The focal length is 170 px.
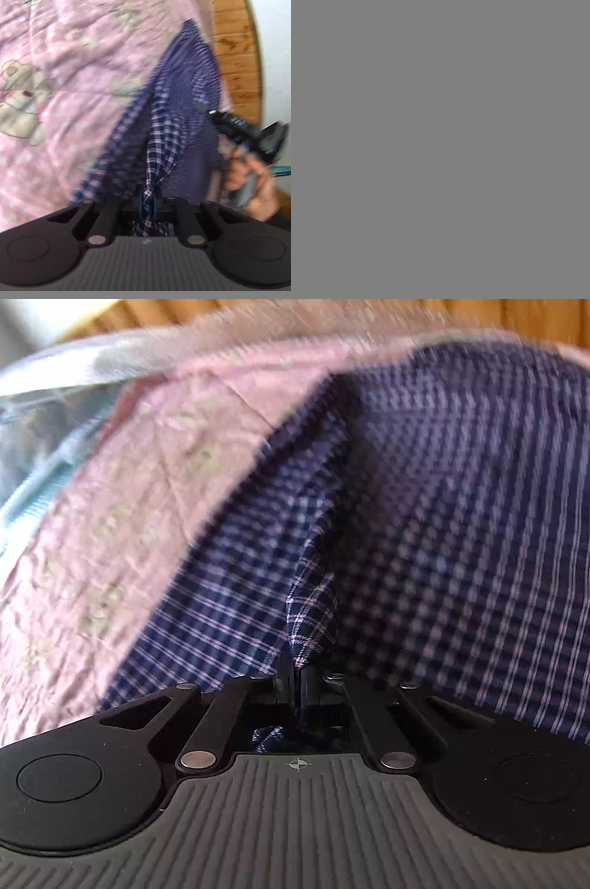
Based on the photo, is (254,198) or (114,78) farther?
(254,198)

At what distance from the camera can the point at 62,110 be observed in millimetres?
118

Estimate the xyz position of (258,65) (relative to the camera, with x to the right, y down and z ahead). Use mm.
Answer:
(434, -315, 485)

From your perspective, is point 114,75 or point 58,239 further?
point 114,75

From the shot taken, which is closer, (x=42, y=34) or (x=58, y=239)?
(x=58, y=239)

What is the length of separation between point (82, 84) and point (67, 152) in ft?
0.199

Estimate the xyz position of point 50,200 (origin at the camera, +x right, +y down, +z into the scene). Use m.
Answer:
(-0.072, 0.041, 0.107)

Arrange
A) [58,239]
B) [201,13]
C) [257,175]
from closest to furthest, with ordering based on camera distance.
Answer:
[58,239]
[257,175]
[201,13]

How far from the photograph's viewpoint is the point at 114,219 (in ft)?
0.242

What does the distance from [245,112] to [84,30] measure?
0.815 meters

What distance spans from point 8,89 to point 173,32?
1.074 ft

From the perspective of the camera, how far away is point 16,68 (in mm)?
81

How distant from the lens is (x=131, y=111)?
0.584 ft

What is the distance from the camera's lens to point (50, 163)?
11.1cm

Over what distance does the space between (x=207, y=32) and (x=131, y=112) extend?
0.501 metres

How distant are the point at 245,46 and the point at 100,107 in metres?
0.591

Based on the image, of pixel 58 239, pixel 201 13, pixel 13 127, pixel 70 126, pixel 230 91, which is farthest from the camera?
pixel 230 91

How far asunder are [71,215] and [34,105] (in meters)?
0.079

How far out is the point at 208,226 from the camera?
73mm

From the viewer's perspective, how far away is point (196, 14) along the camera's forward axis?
39.6cm

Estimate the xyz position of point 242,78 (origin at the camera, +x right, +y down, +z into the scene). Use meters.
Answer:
(0.400, -0.279, 0.570)

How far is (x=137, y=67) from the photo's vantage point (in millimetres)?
198

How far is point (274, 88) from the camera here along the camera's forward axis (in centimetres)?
55.5
